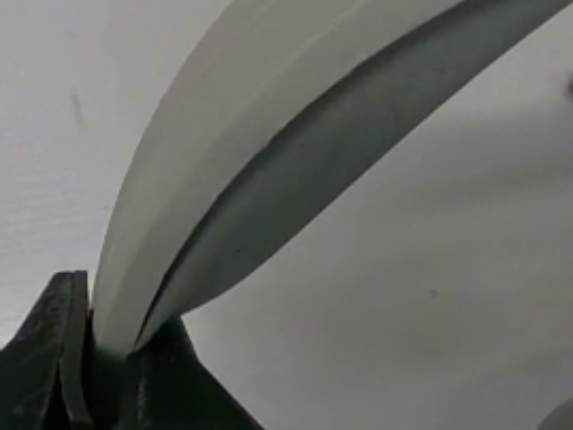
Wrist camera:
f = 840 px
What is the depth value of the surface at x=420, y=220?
Roughly 0.342 meters.
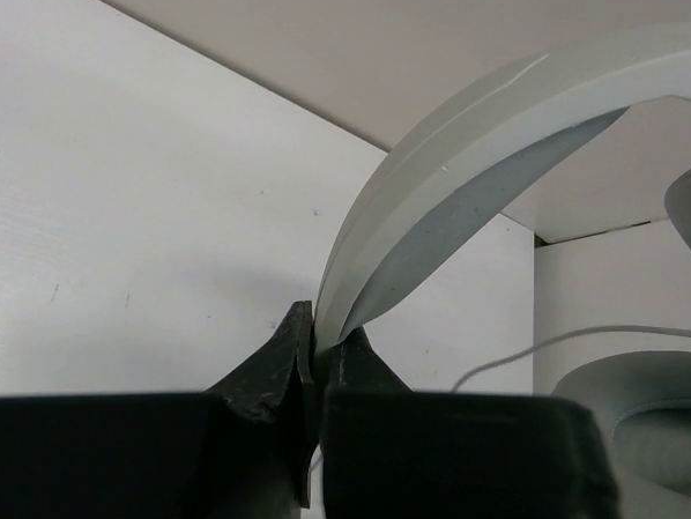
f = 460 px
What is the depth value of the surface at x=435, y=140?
Roughly 0.095 meters.
